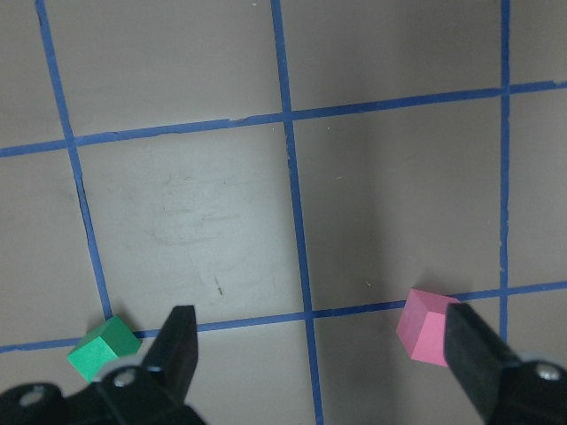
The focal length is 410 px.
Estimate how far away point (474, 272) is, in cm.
49.7
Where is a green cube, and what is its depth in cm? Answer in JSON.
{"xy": [111, 341], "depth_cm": 46.1}
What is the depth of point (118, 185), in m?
0.462
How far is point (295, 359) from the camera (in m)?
0.516
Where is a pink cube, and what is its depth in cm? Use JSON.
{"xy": [420, 329], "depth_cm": 44.8}
